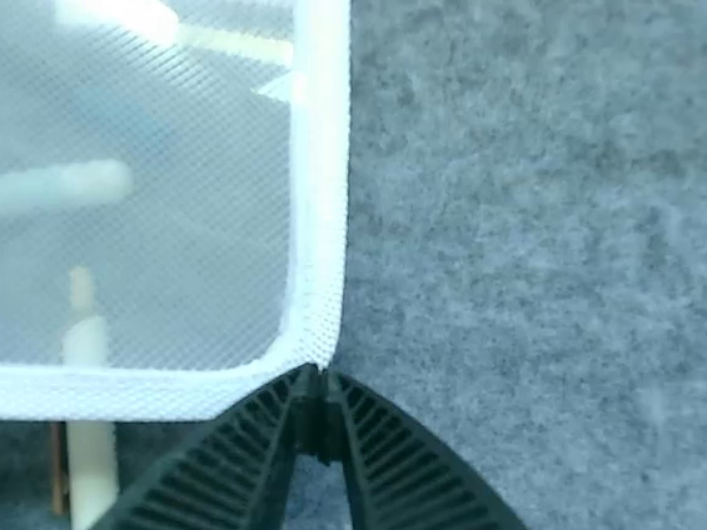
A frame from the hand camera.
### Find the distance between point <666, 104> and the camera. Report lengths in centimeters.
Depth: 14.4 centimeters.

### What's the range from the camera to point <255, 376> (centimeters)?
12.6 centimeters or so.

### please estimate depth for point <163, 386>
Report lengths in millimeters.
The depth is 123 millimeters.

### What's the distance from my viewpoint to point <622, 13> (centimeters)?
15.0 centimeters from the camera.

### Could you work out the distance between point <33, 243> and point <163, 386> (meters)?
0.049 meters or so.

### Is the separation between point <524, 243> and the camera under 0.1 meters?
no

